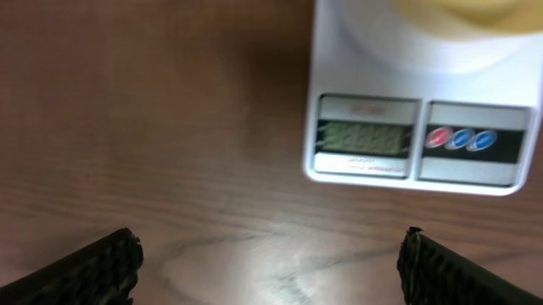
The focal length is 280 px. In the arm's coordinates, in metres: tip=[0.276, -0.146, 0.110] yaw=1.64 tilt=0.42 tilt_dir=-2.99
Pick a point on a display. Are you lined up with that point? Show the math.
Display: at (359, 138)
Where the gripper would land: (278, 191)
Error right in the picture: about 0.055 m
Error up in the picture: about 0.041 m
Picture right, in the arm's axes = (cos(yaw), sin(yaw)) = (cos(1.64), sin(1.64)) = (-0.069, 0.998)
Picture up, in the arm's axes = (-sin(yaw), cos(yaw)) = (-0.998, -0.069)
Move = error right * picture right + error up * picture up = 0.055 * (-0.069, 0.998) + 0.041 * (-0.998, -0.069) = (-0.045, 0.052) m
New position = tip + move = (0.276, -0.146) + (-0.045, 0.052) = (0.231, -0.094) m
Length of the move = sqrt((-0.045)^2 + 0.052^2) = 0.069 m
Lined up (within 0.02 m)? 0.069 >= 0.02, so no
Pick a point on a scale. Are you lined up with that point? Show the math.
Scale: at (422, 121)
Where the gripper would land: (278, 191)
Error right in the picture: about 0.097 m
Error up in the picture: about 0.053 m
Picture right, in the arm's axes = (cos(yaw), sin(yaw)) = (cos(1.64), sin(1.64)) = (-0.069, 0.998)
Picture up, in the arm's axes = (-sin(yaw), cos(yaw)) = (-0.998, -0.069)
Move = error right * picture right + error up * picture up = 0.097 * (-0.069, 0.998) + 0.053 * (-0.998, -0.069) = (-0.060, 0.093) m
New position = tip + move = (0.276, -0.146) + (-0.060, 0.093) = (0.216, -0.053) m
Length of the move = sqrt((-0.060)^2 + 0.093^2) = 0.111 m
Lined up (within 0.02 m)? 0.111 >= 0.02, so no
